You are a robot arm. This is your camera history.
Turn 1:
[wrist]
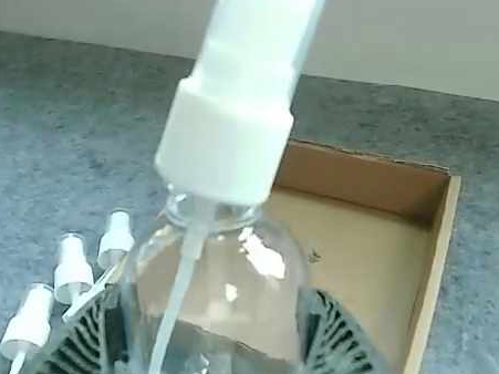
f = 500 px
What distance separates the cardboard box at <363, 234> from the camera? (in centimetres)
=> It's roughly 32 centimetres from the lens.
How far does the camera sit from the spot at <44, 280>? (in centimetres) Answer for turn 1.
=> Estimated at 31 centimetres.
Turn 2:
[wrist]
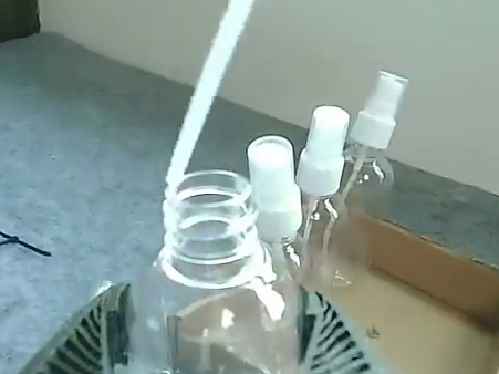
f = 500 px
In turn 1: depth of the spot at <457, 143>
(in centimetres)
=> The depth is 39 centimetres.
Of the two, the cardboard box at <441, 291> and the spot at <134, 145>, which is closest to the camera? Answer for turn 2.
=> The cardboard box at <441, 291> is closer to the camera.
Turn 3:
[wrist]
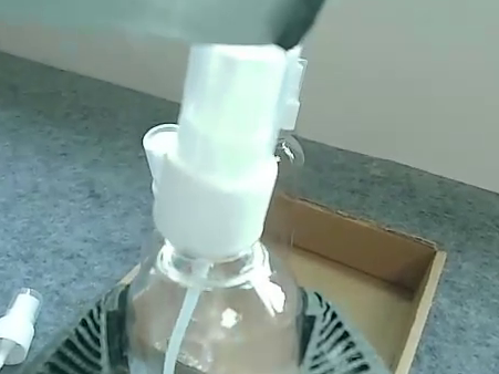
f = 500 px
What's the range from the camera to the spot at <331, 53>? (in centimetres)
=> Close to 46 centimetres.
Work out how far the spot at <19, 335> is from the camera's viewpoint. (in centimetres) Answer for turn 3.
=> I'd estimate 26 centimetres.
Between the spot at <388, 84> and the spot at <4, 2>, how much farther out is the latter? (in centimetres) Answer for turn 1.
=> Looks like 13 centimetres.
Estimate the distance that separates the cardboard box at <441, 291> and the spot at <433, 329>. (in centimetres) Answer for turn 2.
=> The distance is about 3 centimetres.
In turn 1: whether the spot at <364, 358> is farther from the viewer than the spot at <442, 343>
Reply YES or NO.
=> NO
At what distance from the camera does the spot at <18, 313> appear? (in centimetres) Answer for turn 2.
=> The camera is 30 centimetres from the spot at <18, 313>.
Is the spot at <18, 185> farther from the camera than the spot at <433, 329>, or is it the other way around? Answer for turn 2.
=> The more distant is the spot at <18, 185>.
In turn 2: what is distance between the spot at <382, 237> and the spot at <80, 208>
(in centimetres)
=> approx 23 centimetres
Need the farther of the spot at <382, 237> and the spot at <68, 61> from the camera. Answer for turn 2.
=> the spot at <68, 61>
